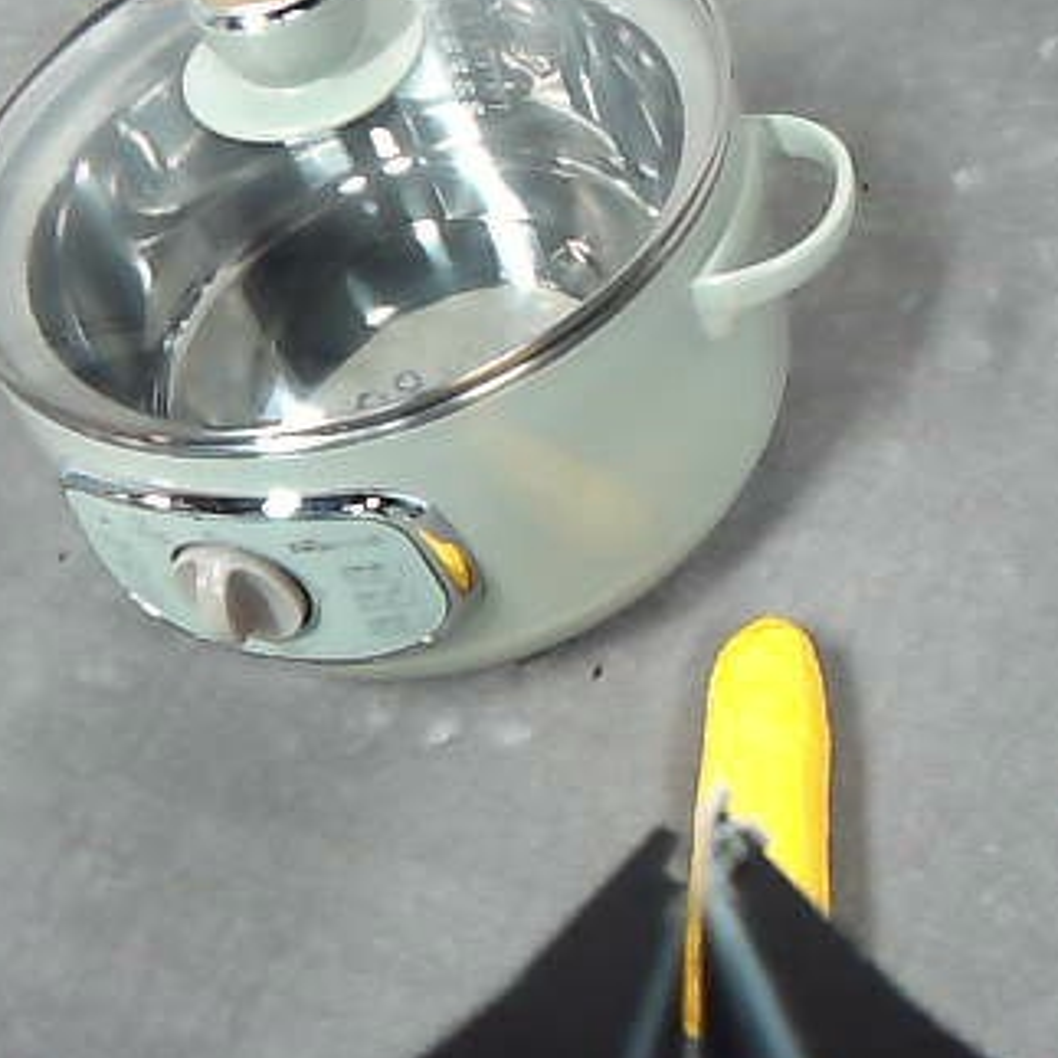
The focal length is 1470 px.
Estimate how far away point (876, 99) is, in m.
0.61
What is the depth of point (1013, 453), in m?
0.50
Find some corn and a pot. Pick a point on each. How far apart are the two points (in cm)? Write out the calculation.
Corn: pixel (771, 741), depth ≈ 41.8 cm
Pot: pixel (594, 492), depth ≈ 41.8 cm
Difference across the image ≈ 8.7 cm
Depth difference = 41.8 − 41.8 = 0.0 cm
Total distance = √(difference across the image² + depth difference²) = √(8.7² + 0.0²) = 8.7 cm
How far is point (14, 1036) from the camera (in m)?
0.44
